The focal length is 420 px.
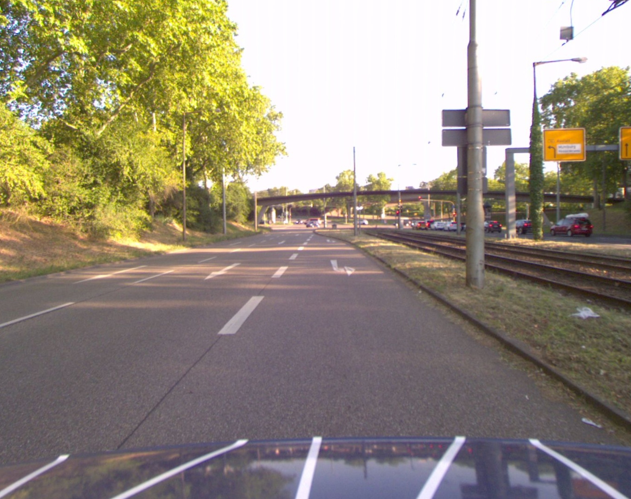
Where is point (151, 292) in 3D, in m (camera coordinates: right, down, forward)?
(-4.38, 1.07, 10.80)

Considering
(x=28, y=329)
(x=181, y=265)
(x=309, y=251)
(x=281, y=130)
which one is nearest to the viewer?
(x=28, y=329)

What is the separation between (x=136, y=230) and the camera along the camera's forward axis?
28211 mm

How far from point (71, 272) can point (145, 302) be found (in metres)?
7.81

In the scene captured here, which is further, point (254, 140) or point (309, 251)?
point (254, 140)

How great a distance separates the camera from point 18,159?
1631 centimetres

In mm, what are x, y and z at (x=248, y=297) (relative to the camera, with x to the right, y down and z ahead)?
(-1690, 1057, 9620)

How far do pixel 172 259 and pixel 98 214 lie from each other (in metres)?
6.06

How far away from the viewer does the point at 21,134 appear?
53.4ft

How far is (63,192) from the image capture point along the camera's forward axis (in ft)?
75.4

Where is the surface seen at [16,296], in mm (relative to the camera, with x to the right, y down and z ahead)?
(-7836, 1181, 10790)

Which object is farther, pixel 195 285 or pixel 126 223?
pixel 126 223

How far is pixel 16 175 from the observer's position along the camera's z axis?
14962mm

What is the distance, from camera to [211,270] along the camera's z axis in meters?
15.3

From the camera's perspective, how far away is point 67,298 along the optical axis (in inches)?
406

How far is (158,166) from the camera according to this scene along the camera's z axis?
26762 millimetres

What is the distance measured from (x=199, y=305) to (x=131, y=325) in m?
1.69

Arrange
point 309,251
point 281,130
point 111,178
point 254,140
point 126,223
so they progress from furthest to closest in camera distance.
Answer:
point 281,130
point 254,140
point 126,223
point 111,178
point 309,251

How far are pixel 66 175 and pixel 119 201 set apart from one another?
3144mm

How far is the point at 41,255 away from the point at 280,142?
53629 mm

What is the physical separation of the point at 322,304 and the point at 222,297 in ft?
8.32

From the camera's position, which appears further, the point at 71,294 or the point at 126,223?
the point at 126,223

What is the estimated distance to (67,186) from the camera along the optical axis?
917 inches
